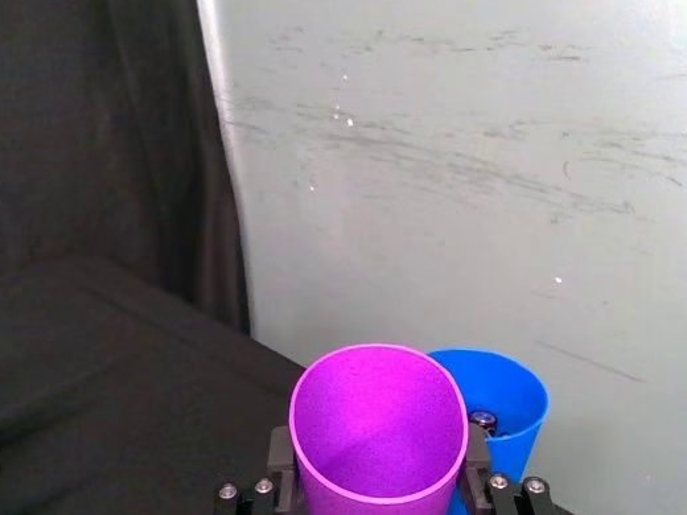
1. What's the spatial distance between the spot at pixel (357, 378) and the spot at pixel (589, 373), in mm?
The direct distance between the spot at pixel (357, 378) and the spot at pixel (589, 373) works out to 527 mm.
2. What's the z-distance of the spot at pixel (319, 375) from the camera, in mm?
Looking through the camera, the spot at pixel (319, 375) is about 162 mm away.
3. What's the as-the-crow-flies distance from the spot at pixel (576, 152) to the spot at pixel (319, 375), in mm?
Between the spot at pixel (576, 152) and the spot at pixel (319, 375), the distance is 468 mm.
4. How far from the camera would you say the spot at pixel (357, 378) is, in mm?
The distance from the camera to the spot at pixel (357, 378) comes out to 169 mm.
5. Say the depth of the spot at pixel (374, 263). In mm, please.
Along the camera's viewing axis, the spot at pixel (374, 263) is 792 mm out.
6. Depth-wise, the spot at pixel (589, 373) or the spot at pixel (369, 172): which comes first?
From the camera's viewpoint, the closer of the spot at pixel (589, 373) and the spot at pixel (369, 172) is the spot at pixel (589, 373).
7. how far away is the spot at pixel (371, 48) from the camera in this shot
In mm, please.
The z-distance from the camera to the spot at pixel (371, 48) is 668 mm.
